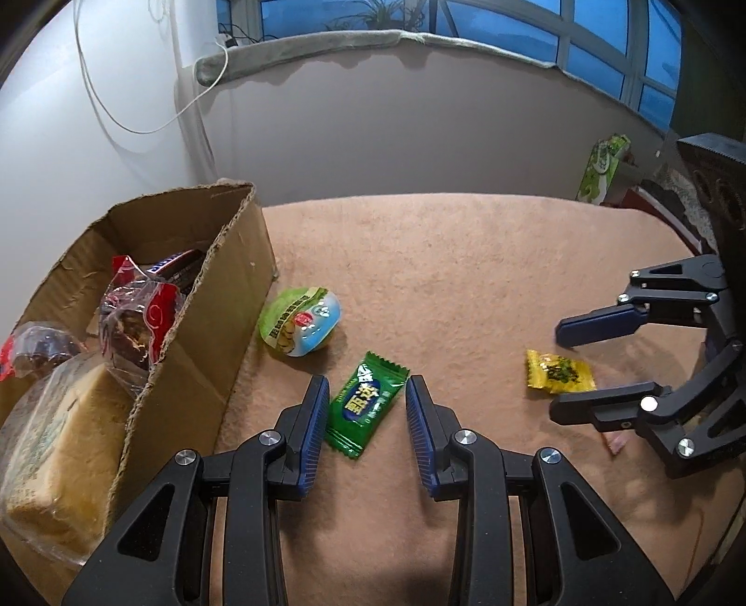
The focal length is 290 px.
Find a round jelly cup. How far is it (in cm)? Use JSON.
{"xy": [301, 322], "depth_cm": 13.4}
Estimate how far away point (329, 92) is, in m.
0.464
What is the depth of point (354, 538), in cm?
8.8
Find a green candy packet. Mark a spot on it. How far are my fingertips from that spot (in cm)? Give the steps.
Where the fingertips would meet: pixel (367, 385), depth ≈ 13.1 cm
Green candy packet: pixel (366, 403), depth ≈ 12.2 cm
Forward = object depth - fingertip depth = 12.2 - 13.1 = -0.9 cm
Right of the fingertips ≈ 0.0 cm
Down from the fingertips ≈ 0.6 cm
Distance = √(forward² + right² + down²) = √((-0.9)² + 0.0² + 0.6²) = 1.1 cm
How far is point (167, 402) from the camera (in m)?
0.074
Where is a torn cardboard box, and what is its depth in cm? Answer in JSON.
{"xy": [210, 336], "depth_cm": 10.4}
